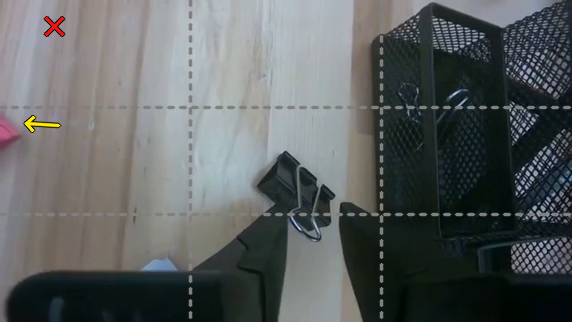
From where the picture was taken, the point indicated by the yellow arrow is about 9.7 cm away.
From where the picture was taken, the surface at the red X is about 10.2 cm away.
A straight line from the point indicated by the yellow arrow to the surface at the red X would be 3.6 cm long.
